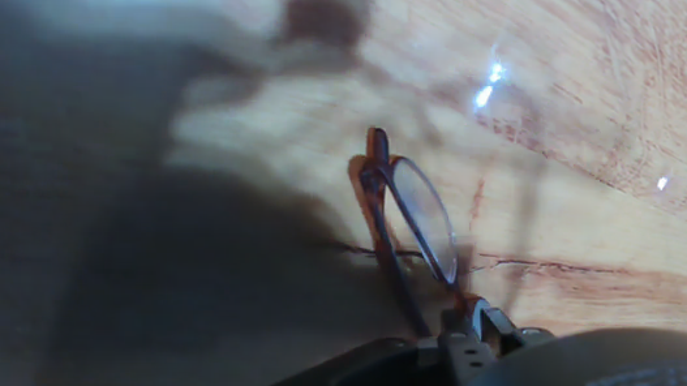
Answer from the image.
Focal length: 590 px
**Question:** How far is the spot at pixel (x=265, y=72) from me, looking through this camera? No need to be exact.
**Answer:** 17 cm

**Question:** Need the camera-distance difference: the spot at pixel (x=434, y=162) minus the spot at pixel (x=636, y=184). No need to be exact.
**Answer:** -5 cm

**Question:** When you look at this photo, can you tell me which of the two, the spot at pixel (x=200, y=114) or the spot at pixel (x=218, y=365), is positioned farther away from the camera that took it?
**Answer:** The spot at pixel (x=218, y=365)

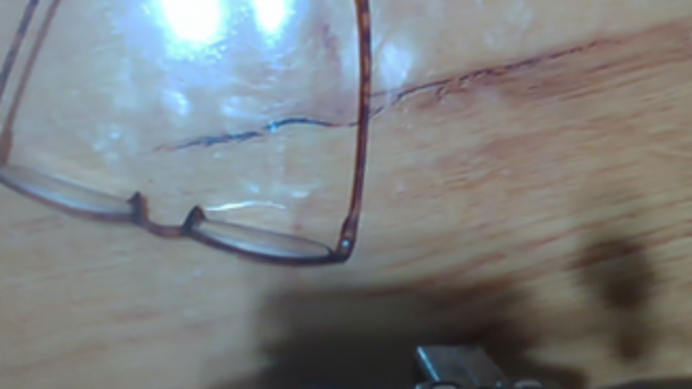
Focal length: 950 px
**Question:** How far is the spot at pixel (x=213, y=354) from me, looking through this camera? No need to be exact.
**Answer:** 35 cm

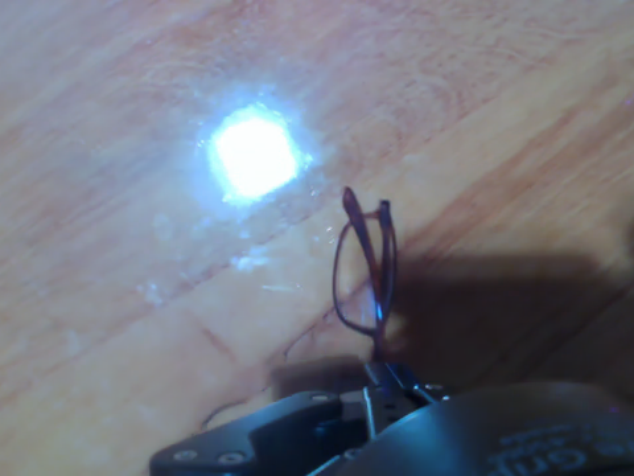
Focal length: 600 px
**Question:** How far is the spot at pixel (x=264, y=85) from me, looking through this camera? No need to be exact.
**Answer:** 26 cm

